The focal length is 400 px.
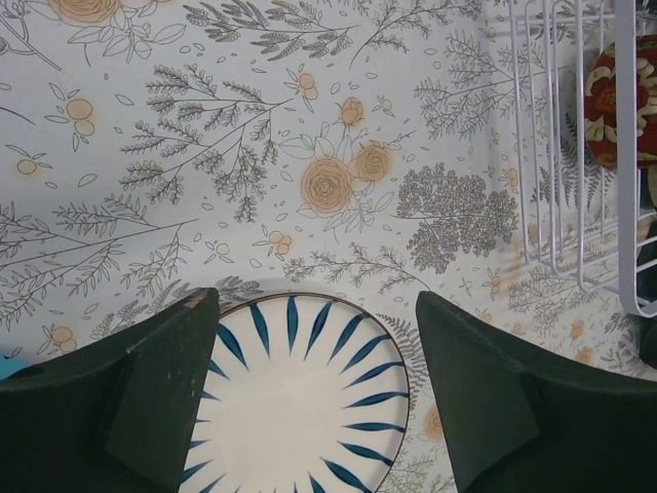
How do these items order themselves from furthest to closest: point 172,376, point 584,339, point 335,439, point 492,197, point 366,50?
point 584,339 → point 492,197 → point 335,439 → point 366,50 → point 172,376

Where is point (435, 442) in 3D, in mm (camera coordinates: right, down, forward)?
(105, 175, 364)

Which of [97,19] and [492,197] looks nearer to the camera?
[97,19]

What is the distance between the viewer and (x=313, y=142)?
0.917ft

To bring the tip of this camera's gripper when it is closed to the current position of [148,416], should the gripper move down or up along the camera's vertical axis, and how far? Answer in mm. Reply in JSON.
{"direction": "down", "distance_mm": 20}

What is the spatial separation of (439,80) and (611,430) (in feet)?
1.009

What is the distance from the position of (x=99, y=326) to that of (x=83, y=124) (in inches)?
4.66

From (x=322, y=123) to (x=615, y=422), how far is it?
257 millimetres

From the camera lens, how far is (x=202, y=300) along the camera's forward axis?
0.133 meters

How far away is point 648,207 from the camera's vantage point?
0.435m

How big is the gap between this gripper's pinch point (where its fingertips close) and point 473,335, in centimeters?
6.4

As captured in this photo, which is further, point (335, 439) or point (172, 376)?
point (335, 439)

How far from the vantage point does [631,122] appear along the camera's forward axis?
0.232 meters

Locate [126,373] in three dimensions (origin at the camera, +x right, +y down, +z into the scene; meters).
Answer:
(-0.039, 0.025, 0.081)

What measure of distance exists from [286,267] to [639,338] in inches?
17.59

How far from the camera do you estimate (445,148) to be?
1.058 ft

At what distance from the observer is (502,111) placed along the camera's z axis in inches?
13.38

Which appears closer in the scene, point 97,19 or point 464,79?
point 97,19

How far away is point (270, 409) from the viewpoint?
0.287m

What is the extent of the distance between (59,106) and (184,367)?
187mm

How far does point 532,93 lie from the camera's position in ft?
1.092

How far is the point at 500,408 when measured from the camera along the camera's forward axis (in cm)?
8.2

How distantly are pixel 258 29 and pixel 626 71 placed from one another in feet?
0.724

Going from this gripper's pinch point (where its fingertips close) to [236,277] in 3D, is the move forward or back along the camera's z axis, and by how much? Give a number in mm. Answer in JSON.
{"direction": "forward", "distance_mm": 123}

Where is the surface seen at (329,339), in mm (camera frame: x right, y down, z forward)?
(6, 65, 296)

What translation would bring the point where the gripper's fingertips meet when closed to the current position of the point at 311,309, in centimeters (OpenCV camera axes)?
(-0.5, 2.4, 13.6)

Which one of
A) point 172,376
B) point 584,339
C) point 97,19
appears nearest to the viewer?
point 172,376
